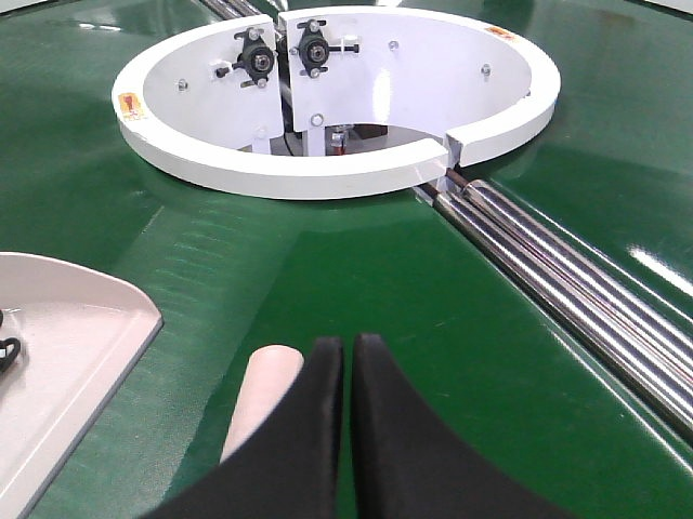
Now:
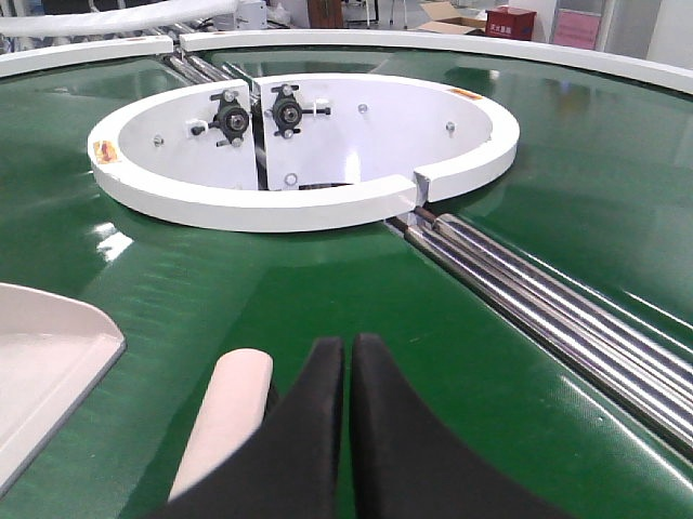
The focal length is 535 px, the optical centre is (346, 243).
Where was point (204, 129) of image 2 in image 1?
[228, 70]
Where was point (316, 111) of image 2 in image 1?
[344, 49]
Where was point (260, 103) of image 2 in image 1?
[285, 39]
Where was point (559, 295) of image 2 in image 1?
[589, 276]
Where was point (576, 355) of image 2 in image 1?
[603, 343]
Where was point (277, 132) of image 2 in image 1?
[303, 71]
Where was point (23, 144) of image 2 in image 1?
[47, 89]
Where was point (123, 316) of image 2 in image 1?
[158, 289]
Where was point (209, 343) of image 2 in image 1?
[241, 321]
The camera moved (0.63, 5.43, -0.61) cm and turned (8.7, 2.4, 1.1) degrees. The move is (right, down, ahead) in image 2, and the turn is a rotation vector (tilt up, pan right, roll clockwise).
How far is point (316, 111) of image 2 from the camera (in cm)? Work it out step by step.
In image 1: (344, 49)
Lens distortion: small
Without the rotation = (344, 49) rotated by (-8.7, -2.4, -1.1) degrees = (319, 137)
Disparity in y = 137 − 111 = 26 px
Pixels from centre = 137 − 243 = -106 px
Depth = (focal length × move down − pixels from centre × move ahead) ÷ disparity = (535 × 5.43 − (-106) × (-0.61)) ÷ 26 = (2905.05 − 64.66) ÷ 26 = 2840.39 ÷ 26 = 109.2 cm
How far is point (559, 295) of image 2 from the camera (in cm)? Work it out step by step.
In image 1: (589, 276)
Lens distortion: small
Without the rotation = (589, 276) rotated by (-8.7, -2.4, -1.1) degrees = (568, 353)
Disparity in y = 353 − 295 = 58 px
Pixels from centre = 353 − 243 = 110 px
Depth = (focal length × move down − pixels from centre × move ahead) ÷ disparity = (535 × 5.43 − 110 × (-0.61)) ÷ 58 = (2905.05 − (-67.1)) ÷ 58 = 2972.15 ÷ 58 = 51.2 cm
